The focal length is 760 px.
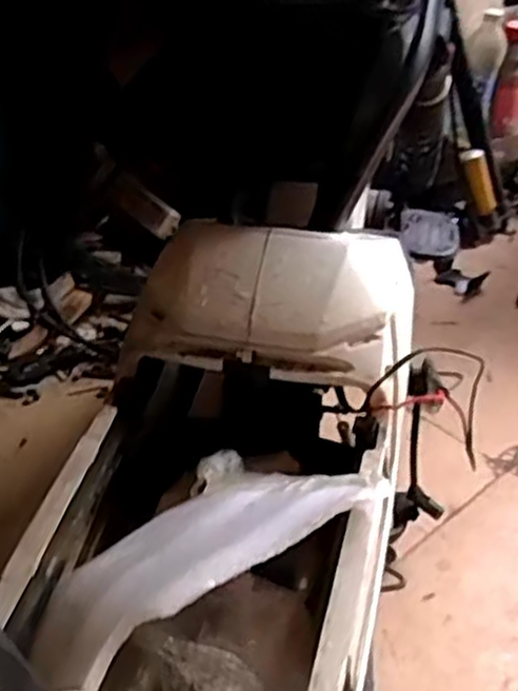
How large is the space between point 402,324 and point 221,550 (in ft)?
0.94

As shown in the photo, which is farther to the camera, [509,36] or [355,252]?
[509,36]

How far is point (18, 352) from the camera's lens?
1.12 metres

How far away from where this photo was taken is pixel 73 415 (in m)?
1.14

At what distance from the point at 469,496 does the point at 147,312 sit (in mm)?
546

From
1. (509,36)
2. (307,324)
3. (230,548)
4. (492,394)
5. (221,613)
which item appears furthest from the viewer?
(509,36)

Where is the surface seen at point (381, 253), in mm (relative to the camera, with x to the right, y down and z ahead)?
(104, -77, 675)

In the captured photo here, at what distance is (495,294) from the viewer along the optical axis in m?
1.34

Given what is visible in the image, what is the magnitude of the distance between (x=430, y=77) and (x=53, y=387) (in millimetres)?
682

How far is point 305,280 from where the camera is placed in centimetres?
62.0

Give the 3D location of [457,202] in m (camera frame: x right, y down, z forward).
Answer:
(0.378, -0.268, 1.525)

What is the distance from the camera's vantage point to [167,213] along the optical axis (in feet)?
4.40

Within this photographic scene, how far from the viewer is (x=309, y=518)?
0.47 meters

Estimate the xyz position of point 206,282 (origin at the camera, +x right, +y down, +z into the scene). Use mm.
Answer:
(-43, -50, 637)

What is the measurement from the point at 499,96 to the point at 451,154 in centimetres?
16.8

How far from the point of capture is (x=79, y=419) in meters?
1.14

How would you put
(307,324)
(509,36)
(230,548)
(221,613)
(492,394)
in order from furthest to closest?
1. (509,36)
2. (492,394)
3. (307,324)
4. (221,613)
5. (230,548)

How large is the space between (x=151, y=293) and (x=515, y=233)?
1052mm

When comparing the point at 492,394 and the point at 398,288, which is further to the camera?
the point at 492,394

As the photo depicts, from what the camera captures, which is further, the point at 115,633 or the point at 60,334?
the point at 60,334

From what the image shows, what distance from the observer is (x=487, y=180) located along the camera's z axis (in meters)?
1.49

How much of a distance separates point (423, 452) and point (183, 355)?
515mm

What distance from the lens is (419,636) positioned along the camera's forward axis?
2.662 feet
